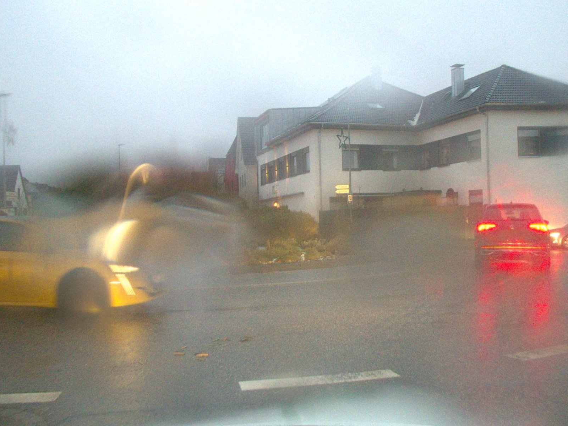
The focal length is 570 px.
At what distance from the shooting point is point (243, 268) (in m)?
13.5

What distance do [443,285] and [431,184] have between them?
2912 cm

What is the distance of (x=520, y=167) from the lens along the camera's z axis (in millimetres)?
32869

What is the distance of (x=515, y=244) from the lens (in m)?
13.5

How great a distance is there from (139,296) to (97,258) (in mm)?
837

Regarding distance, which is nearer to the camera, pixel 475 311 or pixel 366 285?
pixel 475 311

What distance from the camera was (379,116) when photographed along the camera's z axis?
4060cm

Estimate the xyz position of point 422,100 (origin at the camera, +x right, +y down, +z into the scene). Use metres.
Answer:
(10.92, -8.40, 44.66)

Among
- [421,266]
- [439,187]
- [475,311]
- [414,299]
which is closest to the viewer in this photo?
[475,311]

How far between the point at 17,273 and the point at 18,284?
15cm

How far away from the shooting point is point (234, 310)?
8758 millimetres

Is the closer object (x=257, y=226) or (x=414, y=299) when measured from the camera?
(x=414, y=299)

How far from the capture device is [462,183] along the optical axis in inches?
1399

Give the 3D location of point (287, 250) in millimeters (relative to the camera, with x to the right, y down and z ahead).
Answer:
(84, 957, 15287)

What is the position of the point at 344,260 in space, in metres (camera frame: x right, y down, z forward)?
(1.63, 1.22, 15.30)

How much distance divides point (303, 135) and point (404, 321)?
3333 centimetres

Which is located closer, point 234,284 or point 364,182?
point 234,284

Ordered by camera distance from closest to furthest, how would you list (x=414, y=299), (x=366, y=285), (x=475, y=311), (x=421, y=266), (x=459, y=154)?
1. (x=475, y=311)
2. (x=414, y=299)
3. (x=366, y=285)
4. (x=421, y=266)
5. (x=459, y=154)

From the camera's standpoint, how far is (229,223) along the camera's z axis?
19.8m

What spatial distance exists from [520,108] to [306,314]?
2884cm

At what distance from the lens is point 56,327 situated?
789 centimetres

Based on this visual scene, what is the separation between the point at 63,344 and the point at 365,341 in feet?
11.6

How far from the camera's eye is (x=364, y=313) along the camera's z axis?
838cm
